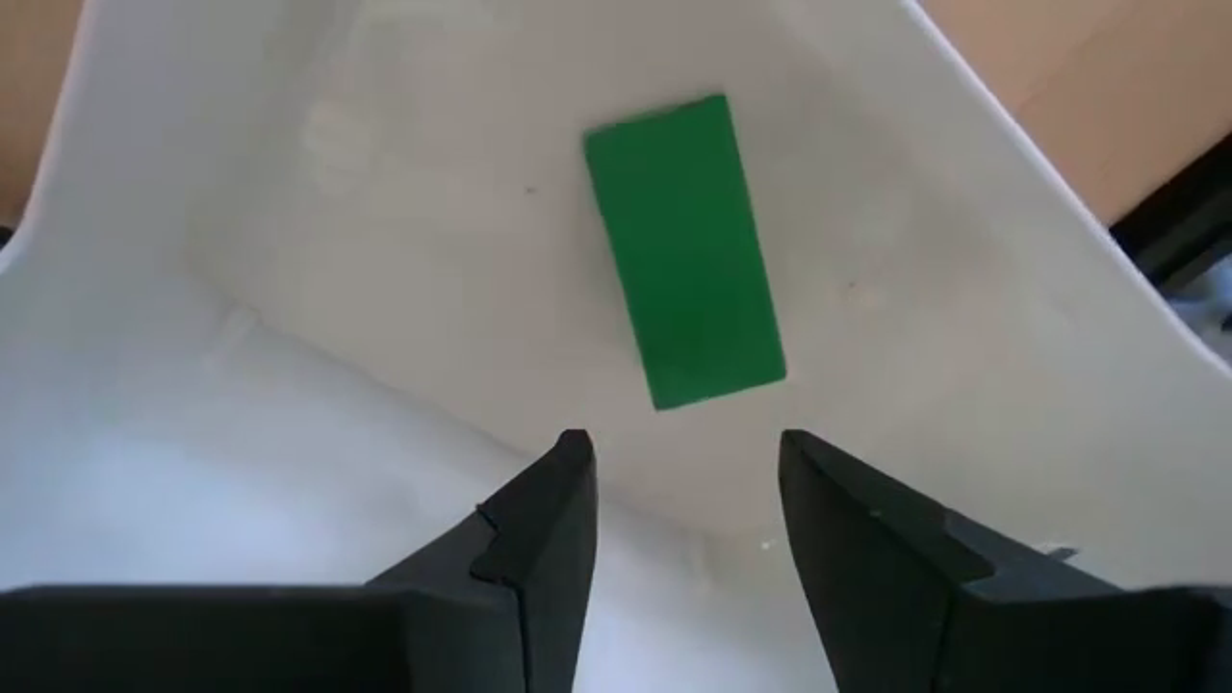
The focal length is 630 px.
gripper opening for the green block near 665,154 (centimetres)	2.9
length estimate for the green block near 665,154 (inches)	2.4
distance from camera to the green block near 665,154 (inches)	4.8
